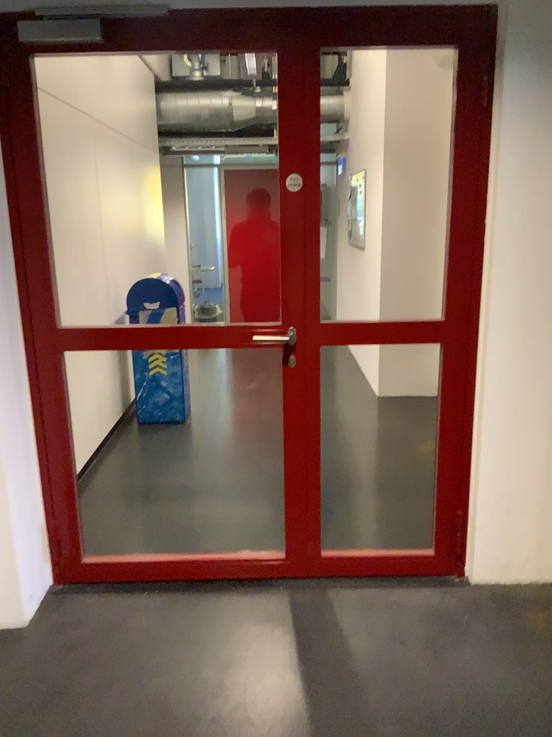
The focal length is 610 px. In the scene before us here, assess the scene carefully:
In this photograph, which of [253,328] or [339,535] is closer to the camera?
[253,328]

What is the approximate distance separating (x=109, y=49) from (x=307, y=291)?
42.5 inches

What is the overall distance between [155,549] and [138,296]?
82.6 inches

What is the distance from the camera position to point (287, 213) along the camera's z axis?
2.23 meters

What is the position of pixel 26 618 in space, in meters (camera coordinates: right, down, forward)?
(-0.96, 0.97, 2.36)

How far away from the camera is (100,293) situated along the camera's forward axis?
13.9 ft

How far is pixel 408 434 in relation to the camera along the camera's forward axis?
4.34 m

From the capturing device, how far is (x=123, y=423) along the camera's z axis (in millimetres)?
4492

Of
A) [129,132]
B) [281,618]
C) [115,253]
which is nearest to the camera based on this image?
[281,618]

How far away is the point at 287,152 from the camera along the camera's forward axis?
7.18 ft

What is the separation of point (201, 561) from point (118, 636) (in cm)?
49

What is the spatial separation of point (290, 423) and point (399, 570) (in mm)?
800

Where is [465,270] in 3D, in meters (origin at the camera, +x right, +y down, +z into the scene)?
(0.71, -0.36, 2.31)

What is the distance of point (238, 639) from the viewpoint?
2225mm

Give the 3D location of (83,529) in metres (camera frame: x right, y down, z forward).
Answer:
(-0.94, 0.79, 2.98)

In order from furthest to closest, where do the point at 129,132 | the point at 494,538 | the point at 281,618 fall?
the point at 129,132
the point at 494,538
the point at 281,618

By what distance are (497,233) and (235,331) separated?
3.40 ft

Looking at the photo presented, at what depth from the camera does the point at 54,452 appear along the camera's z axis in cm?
245

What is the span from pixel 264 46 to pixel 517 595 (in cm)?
227

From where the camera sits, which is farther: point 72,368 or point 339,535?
point 72,368

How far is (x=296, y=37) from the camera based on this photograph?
2.11 m

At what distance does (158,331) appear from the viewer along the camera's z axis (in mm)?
2369
